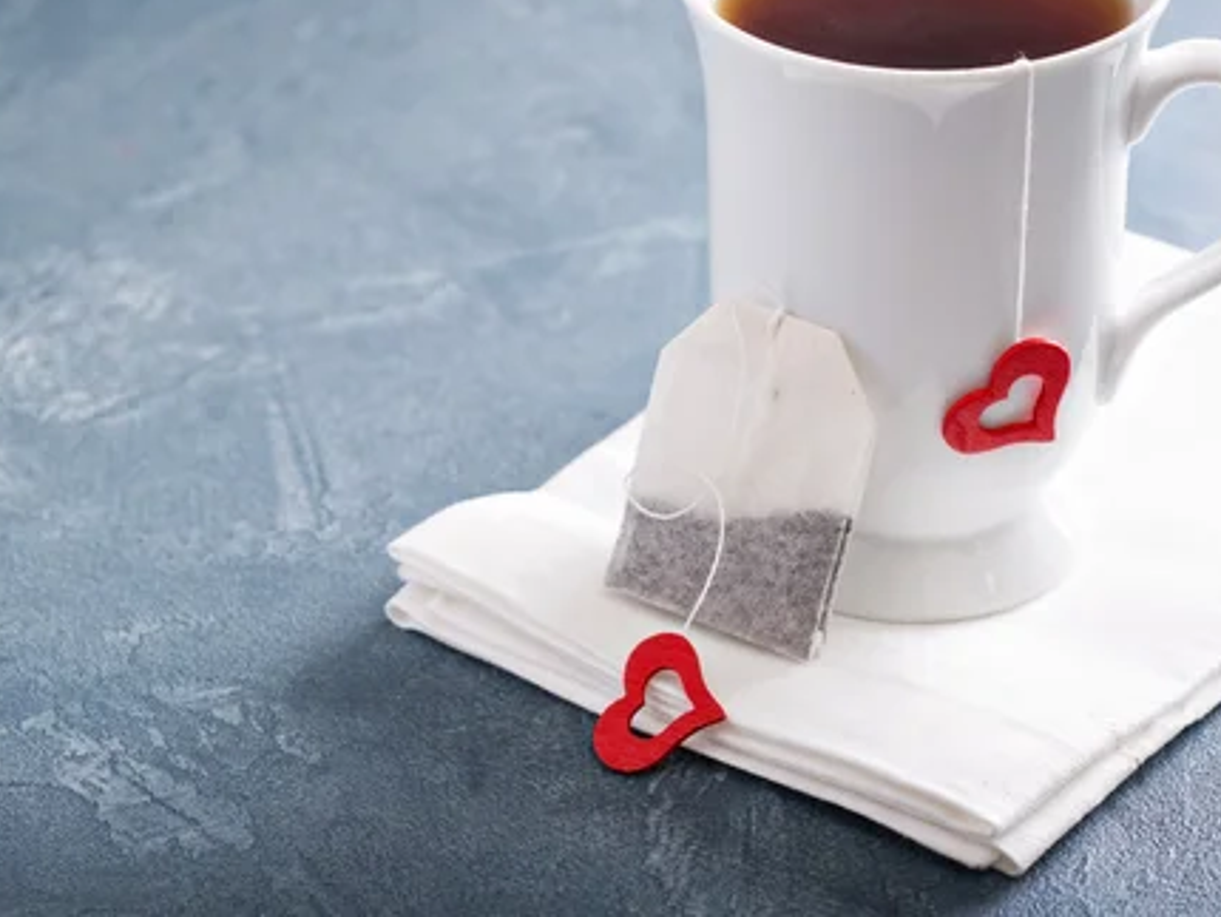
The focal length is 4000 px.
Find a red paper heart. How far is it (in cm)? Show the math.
Pixel: (631, 702)
Edge pixels: (611, 770), (691, 643)
Size in the image = √((691 − 611)² + (770 − 643)²) = 150 px
Physical size ≈ 2.5 cm
Distance = focal length × physical size / size in the image = 4000 × 2.5 / 150 = 66.7 cm
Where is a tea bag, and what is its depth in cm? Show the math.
Pixel: (748, 478)
Edge pixels: (725, 631), (770, 308)
Size in the image = √((770 − 725)² + (631 − 308)²) = 326 px
Physical size ≈ 5.5 cm
Distance = focal length × physical size / size in the image = 4000 × 5.5 / 326 = 67.5 cm
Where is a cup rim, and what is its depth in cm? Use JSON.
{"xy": [924, 75], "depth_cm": 63.1}
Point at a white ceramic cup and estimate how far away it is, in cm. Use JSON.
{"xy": [952, 208], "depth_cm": 64.7}
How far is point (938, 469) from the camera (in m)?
0.676
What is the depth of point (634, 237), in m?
0.836
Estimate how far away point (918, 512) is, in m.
0.683
